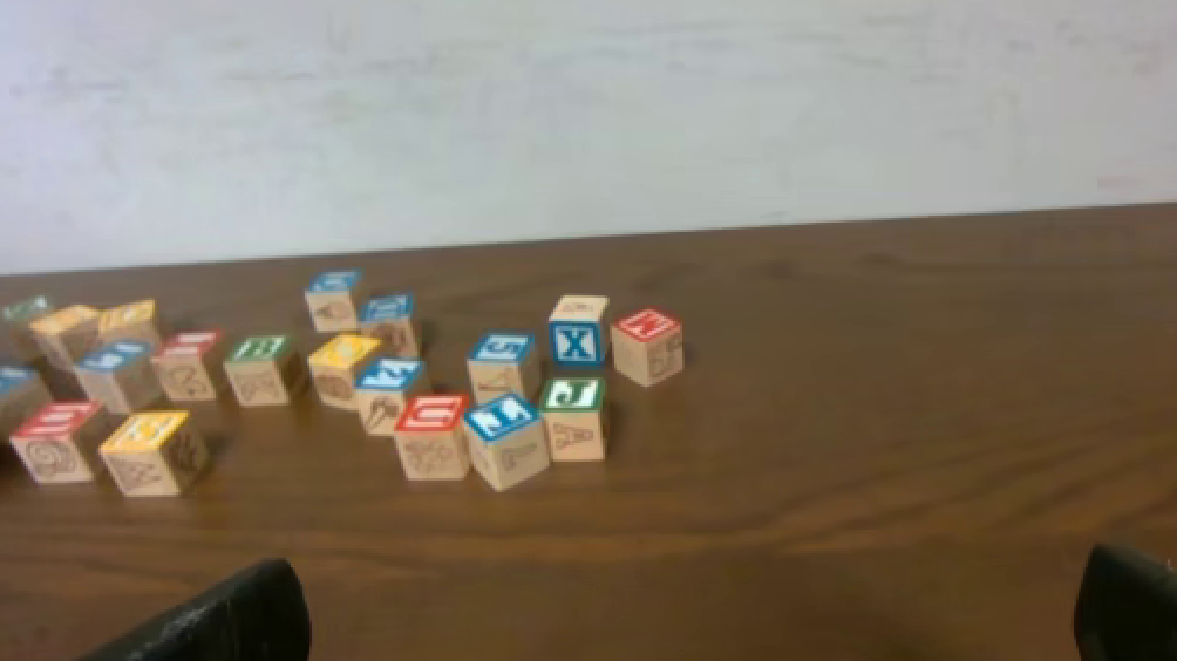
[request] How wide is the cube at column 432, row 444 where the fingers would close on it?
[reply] 3.4 centimeters.
